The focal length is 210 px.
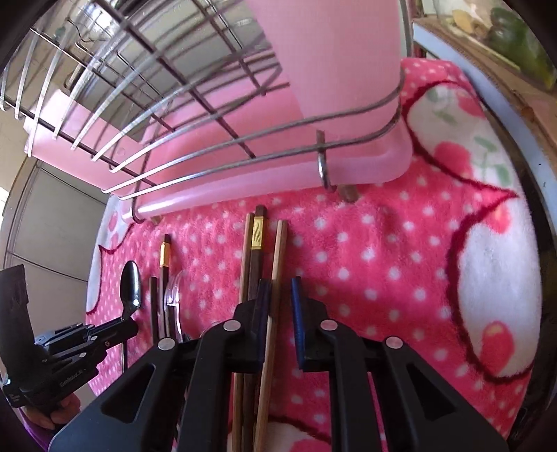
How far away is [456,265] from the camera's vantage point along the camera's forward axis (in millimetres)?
90

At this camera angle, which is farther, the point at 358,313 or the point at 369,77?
the point at 358,313

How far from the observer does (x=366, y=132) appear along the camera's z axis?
0.091m

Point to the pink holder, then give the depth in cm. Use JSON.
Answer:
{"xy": [244, 174], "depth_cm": 12.3}

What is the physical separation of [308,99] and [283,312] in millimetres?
115

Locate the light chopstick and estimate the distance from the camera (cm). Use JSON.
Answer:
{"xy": [277, 264], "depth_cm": 12.8}

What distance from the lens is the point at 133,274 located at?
0.569ft

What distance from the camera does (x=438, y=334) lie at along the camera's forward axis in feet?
0.262

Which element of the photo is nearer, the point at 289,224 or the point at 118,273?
the point at 289,224

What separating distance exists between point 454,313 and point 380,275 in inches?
2.01

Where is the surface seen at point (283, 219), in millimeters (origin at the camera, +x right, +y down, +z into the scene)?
(3, -6, 139)

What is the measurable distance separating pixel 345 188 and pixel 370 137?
0.043 metres

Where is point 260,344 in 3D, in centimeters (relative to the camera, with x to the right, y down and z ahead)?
(-0.7, 4.2, 7.0)

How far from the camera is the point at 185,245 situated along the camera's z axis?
0.561ft

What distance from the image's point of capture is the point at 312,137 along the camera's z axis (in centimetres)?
10.9

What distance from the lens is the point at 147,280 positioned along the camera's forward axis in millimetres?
179

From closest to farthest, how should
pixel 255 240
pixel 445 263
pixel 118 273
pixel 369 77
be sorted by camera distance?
pixel 369 77 < pixel 445 263 < pixel 255 240 < pixel 118 273

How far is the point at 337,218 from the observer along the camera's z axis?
0.128 meters

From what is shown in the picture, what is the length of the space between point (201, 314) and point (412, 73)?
11.03 inches
